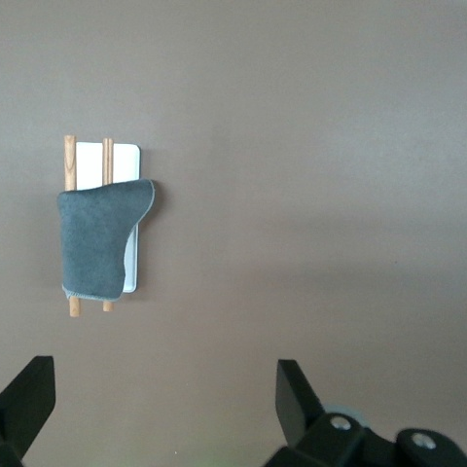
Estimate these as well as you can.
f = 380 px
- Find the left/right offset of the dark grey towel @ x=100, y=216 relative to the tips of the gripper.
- Lining my fingers up with the dark grey towel @ x=100, y=216 takes a sideways move of 0.109 m to the left.
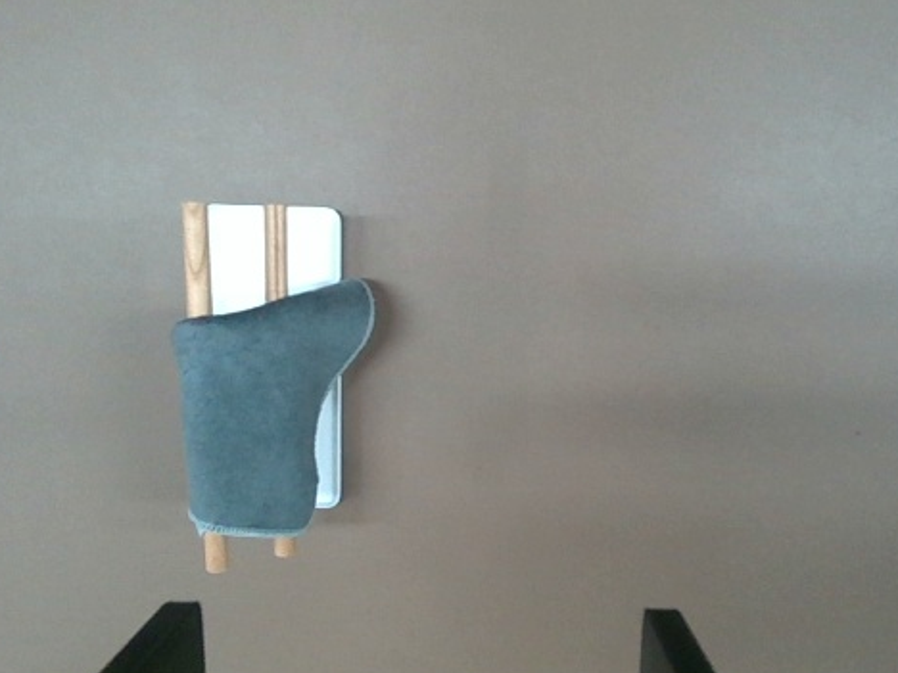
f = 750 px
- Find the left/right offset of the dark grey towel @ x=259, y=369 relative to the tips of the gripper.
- Lining my fingers up with the dark grey towel @ x=259, y=369 takes a sideways move of 0.124 m to the left.
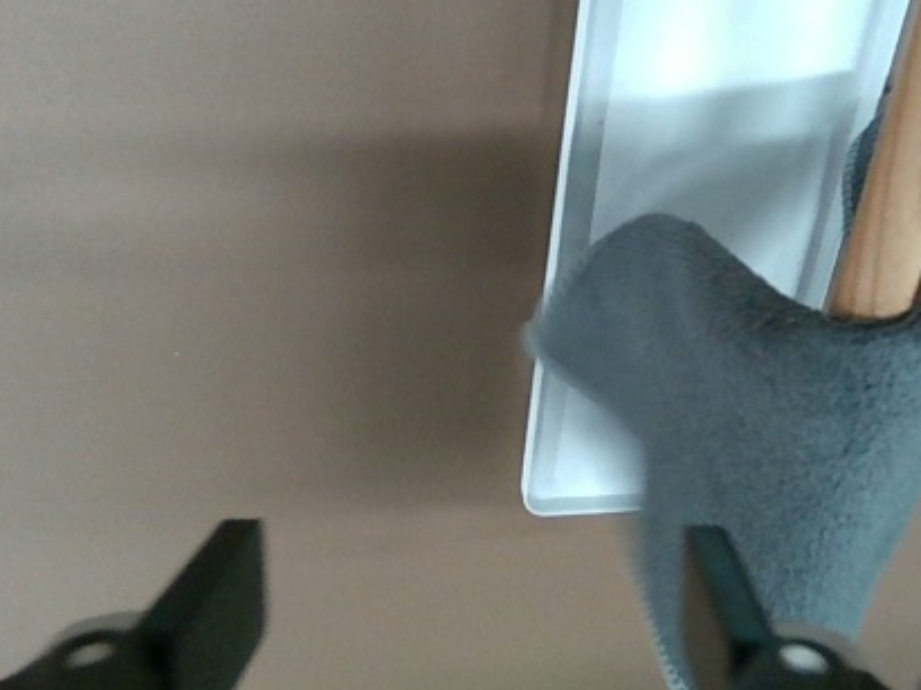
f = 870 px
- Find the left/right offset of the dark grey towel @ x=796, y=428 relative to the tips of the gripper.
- Lining my fingers up with the dark grey towel @ x=796, y=428 takes a sideways move of 0.068 m to the right.
